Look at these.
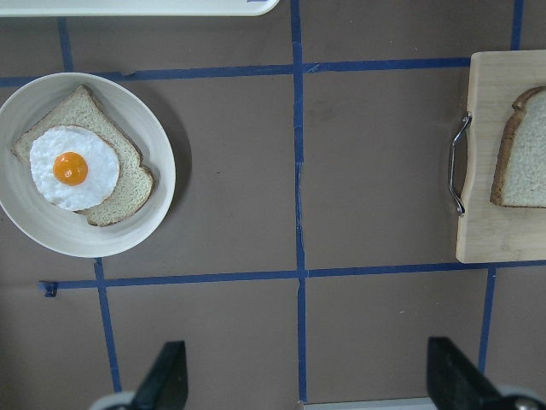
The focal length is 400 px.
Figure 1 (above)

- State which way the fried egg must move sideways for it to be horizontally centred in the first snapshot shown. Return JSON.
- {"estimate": "right"}
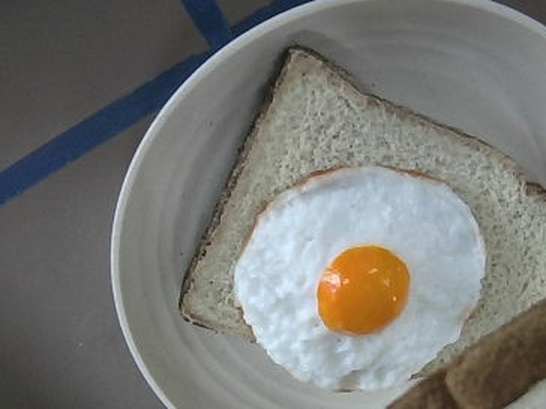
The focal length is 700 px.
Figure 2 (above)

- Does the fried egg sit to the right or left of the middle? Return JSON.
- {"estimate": "right"}
